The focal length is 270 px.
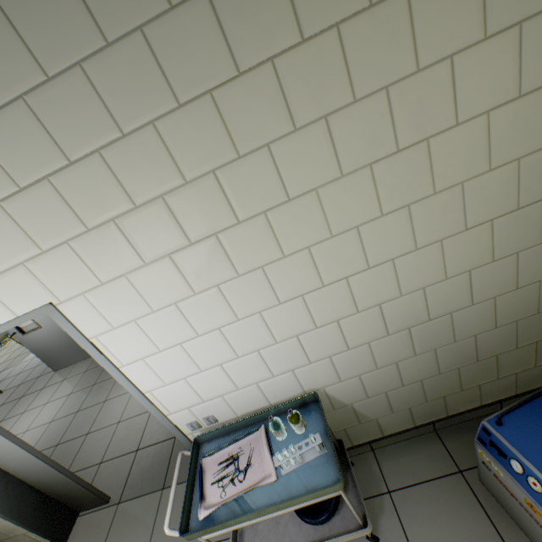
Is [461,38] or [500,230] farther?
[500,230]

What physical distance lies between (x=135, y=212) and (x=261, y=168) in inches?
23.0

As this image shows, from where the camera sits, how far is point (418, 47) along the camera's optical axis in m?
1.00

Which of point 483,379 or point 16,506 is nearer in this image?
point 483,379

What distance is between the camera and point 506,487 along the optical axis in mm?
1401

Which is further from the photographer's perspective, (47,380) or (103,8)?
(47,380)

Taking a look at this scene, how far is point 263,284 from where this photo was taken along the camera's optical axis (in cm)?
141

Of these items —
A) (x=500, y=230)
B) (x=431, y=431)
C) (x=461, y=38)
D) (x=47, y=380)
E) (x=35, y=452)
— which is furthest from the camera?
(x=47, y=380)

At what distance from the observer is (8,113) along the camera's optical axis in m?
1.00

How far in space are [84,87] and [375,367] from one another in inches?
79.5

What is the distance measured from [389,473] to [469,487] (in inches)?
19.0

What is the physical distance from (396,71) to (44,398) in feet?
22.2

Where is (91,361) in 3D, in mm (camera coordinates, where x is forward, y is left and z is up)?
(5363, 3545, -1785)

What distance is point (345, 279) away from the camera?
1.43 metres

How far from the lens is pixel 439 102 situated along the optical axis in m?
1.08

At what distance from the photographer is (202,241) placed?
50.4 inches

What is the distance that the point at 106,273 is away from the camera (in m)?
1.32

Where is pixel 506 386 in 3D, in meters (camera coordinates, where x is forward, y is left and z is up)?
(1.94, -1.69, -0.83)

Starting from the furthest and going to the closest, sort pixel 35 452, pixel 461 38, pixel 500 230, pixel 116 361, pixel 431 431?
pixel 35 452
pixel 431 431
pixel 116 361
pixel 500 230
pixel 461 38

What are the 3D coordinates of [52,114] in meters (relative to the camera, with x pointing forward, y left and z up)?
(1.01, 0.82, 0.58)

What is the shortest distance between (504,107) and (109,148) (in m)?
1.60

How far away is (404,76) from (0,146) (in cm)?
157

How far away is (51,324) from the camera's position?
16.7 ft
